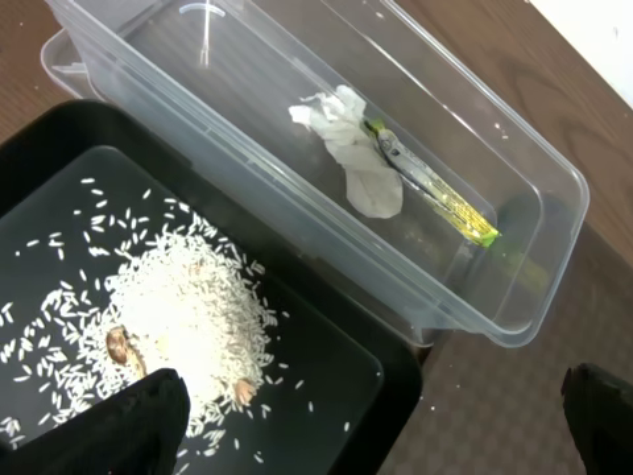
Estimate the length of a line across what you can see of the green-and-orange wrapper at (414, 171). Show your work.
True size ≈ 12.0 cm
Endpoints: (372, 133), (491, 243)
Apparent size = √((491 − 372)² + (243 − 133)²) = 162 px
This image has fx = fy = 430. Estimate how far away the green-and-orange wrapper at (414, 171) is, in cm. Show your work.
Distance from the camera = focal length × true size / apparent size = 430 × 12.0 / 162 = 31.9 cm
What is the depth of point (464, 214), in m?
0.32
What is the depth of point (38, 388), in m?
0.23
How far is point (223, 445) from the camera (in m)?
0.26
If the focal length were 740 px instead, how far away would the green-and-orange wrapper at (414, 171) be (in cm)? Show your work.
Distance from the camera = focal length × true size / apparent size = 740 × 12.0 / 162 = 54.8 cm
